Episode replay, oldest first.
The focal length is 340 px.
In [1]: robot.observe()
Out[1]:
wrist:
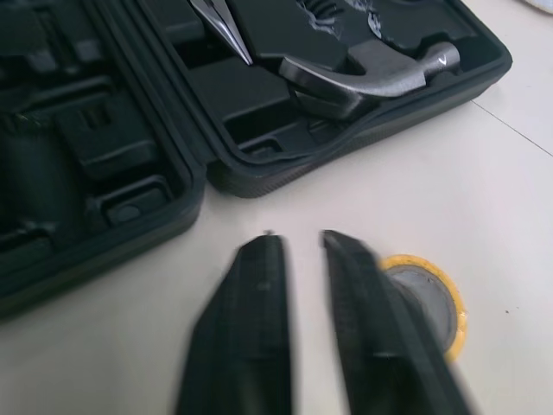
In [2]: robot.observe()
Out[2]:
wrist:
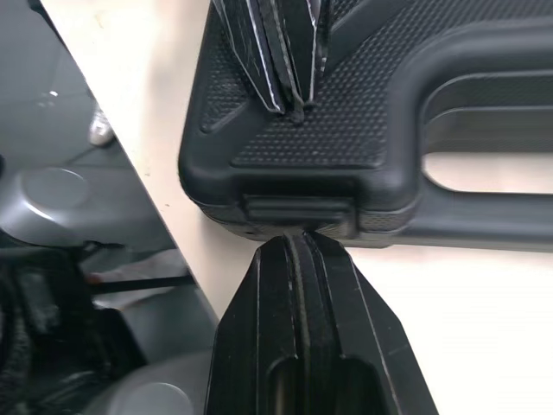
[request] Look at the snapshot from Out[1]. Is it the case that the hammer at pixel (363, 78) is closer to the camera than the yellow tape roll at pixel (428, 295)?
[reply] Nope
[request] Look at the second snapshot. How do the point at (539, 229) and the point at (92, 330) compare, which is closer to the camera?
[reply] Looks like the point at (539, 229).
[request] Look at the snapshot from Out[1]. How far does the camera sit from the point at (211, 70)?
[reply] Its depth is about 15.3cm.
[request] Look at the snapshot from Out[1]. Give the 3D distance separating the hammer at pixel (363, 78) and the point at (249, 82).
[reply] I get 5.6cm.
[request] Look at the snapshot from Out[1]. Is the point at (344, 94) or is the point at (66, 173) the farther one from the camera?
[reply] The point at (344, 94) is the farther one.
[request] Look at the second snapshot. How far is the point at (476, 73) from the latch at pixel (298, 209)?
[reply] Somewhere around 5.7cm.
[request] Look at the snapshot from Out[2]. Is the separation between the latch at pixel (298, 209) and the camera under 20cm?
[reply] Yep
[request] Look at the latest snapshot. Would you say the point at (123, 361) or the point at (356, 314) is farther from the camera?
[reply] I think the point at (123, 361).
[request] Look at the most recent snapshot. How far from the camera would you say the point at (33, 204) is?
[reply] I'd estimate 31.2cm.
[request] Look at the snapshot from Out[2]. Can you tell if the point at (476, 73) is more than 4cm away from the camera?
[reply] Yep
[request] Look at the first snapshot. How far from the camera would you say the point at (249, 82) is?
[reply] It's roughly 15.4cm from the lens.
